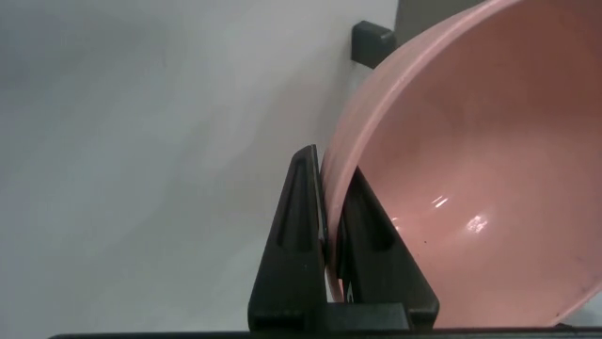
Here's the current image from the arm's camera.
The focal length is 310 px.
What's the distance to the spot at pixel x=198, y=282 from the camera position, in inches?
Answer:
7 inches.
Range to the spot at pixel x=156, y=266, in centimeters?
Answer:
Estimated at 15 centimeters.
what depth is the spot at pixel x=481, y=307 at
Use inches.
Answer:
Close to 6 inches.
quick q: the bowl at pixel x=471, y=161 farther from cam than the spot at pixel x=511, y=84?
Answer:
Yes.
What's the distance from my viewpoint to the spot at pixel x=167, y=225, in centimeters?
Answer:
I'd estimate 14 centimeters.
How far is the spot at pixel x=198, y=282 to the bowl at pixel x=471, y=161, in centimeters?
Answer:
Roughly 16 centimeters.
